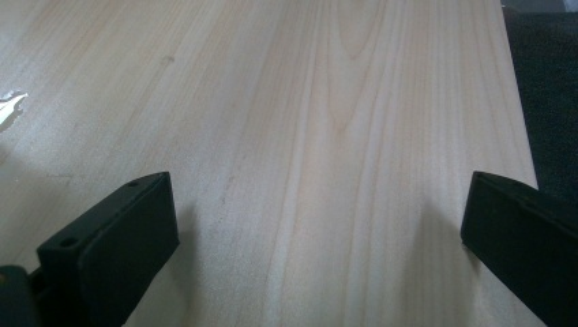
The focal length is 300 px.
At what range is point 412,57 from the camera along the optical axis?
0.437 feet

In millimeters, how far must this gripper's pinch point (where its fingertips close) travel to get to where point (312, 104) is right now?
32

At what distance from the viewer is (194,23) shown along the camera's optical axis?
0.471ft

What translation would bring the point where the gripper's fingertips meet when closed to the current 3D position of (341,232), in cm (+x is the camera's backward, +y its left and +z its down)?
(1.7, -0.7, 1.6)

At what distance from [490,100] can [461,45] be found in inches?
1.29

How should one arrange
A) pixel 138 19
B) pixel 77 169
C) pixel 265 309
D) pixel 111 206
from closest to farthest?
pixel 111 206 → pixel 265 309 → pixel 77 169 → pixel 138 19

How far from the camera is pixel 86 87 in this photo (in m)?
0.124

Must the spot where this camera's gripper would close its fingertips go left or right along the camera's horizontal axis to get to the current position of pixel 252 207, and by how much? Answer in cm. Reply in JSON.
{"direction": "left", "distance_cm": 2.2}

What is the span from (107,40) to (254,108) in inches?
3.24

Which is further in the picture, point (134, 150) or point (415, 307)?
point (134, 150)

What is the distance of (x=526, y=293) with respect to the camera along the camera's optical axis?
0.208ft

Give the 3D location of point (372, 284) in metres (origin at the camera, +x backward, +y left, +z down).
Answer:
(-0.089, -0.026, 0.037)

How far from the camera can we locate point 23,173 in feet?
0.344

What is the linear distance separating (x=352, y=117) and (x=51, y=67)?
0.437 feet

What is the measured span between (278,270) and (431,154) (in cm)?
7.0

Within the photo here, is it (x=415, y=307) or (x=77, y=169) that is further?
(x=77, y=169)

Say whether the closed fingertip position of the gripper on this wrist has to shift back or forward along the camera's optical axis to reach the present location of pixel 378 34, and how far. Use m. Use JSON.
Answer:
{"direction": "forward", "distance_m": 0.028}

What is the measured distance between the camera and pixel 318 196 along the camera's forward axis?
0.102 m

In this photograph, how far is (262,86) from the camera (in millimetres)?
125

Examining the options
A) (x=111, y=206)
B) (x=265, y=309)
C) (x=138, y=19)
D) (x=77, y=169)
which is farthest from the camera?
(x=138, y=19)

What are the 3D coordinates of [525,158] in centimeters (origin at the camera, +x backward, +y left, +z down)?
(-10.9, -8.9, -0.2)

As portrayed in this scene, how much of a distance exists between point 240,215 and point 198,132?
0.038 metres

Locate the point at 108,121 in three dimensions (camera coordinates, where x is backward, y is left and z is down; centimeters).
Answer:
(-11.6, 7.1, -1.6)

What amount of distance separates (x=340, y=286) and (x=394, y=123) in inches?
2.58

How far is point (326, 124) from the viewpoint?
4.55 inches

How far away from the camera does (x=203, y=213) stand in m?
0.099

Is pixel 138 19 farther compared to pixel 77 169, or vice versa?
pixel 138 19
